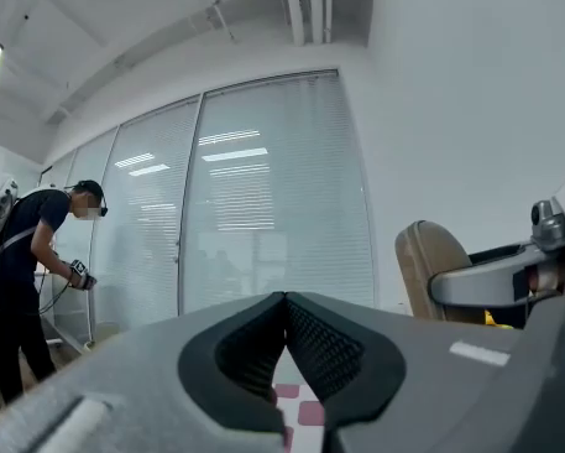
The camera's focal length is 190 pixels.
z offset point <219, 102> from point <319, 213>:
24.3 cm.
point <145, 79> behind point <153, 166> (depth):
24.0 cm.
Euclidean point <283, 220>–point <182, 78>:
165.2 cm.
